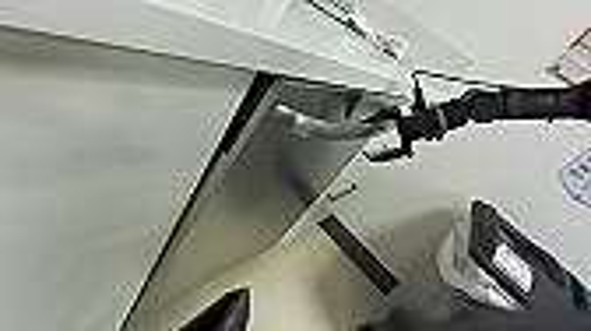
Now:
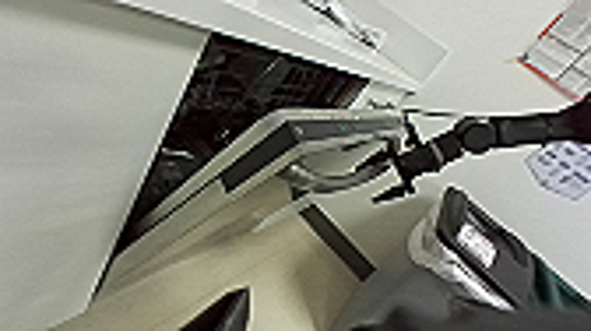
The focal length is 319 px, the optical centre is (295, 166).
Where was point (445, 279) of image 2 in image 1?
[483, 304]
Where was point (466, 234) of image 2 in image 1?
[501, 255]
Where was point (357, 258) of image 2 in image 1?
[379, 272]
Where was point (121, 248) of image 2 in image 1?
[155, 276]
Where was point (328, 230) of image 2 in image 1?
[349, 241]
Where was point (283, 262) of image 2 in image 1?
[304, 275]
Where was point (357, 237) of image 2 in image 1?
[378, 249]
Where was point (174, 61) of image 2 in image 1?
[222, 102]
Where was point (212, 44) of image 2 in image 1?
[259, 81]
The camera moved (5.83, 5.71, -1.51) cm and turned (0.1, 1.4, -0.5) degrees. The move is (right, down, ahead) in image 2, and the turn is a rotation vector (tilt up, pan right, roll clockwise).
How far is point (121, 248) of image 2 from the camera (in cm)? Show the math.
Same point in image 1: (155, 276)
Lens distortion: small
Corrected for the turn = (155, 276) rotated by (-0.1, -1.4, 0.5) degrees = (145, 277)
Disparity in y = 277 - 248 = 29 px
Pixels from centre = 277 - 166 = 111 px
Depth = (focal length × move down - pixels from centre × move ahead) / disparity = (319 × 5.71 - 111 × (-1.51)) / 29 = (1821.49 - (-167.61)) / 29 = 1989.1 / 29 = 68.6 cm
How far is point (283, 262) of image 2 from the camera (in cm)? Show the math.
Same point in image 1: (304, 275)
Lens distortion: small
Corrected for the turn = (304, 275) rotated by (-0.1, -1.4, 0.5) degrees = (295, 276)
Disparity in y = 276 - 262 = 14 px
Pixels from centre = 276 - 166 = 110 px
Depth = (focal length × move down - pixels from centre × move ahead) / disparity = (319 × 5.71 - 110 × (-1.51)) / 14 = (1821.49 - (-166.1)) / 14 = 1987.59 / 14 = 142.0 cm
